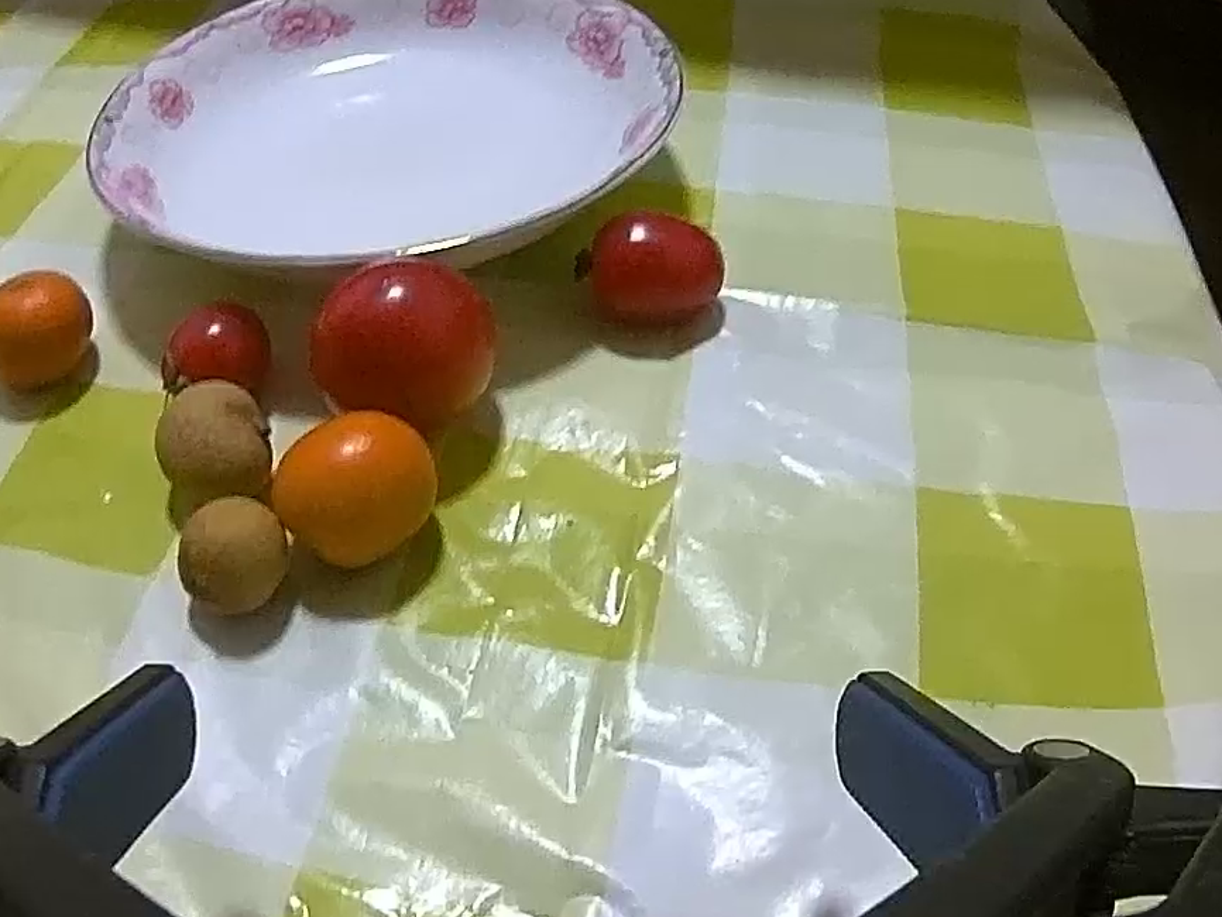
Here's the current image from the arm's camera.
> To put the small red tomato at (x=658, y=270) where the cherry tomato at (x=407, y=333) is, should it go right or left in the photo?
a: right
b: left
b
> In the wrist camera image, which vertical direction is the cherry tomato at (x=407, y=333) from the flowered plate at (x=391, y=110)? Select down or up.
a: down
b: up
a
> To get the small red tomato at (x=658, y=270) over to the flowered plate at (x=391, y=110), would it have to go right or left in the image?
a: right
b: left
b
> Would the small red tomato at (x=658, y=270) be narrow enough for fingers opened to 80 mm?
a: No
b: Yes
b
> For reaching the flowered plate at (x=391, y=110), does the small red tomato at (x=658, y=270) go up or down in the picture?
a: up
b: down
a
